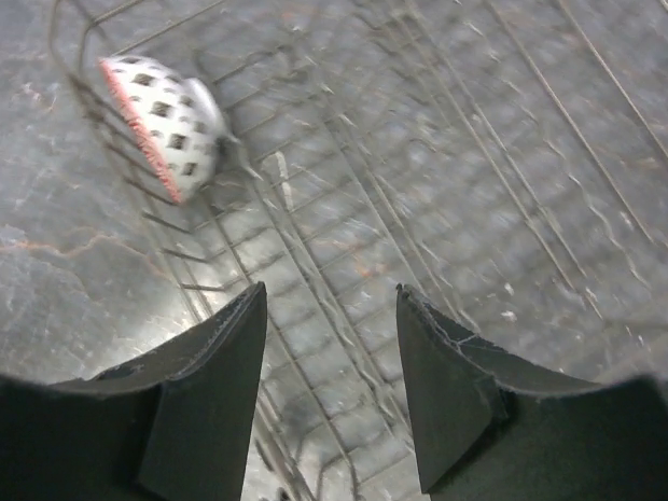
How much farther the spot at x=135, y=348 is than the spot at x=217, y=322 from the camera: 10 inches.
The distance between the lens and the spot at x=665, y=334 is 14 inches.
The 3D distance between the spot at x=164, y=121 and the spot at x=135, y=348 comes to 8 inches.
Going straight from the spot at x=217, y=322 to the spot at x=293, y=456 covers 11 inches.
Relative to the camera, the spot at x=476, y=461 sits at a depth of 3 inches.
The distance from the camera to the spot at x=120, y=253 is 15 inches.
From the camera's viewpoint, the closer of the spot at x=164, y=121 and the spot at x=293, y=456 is the spot at x=164, y=121.
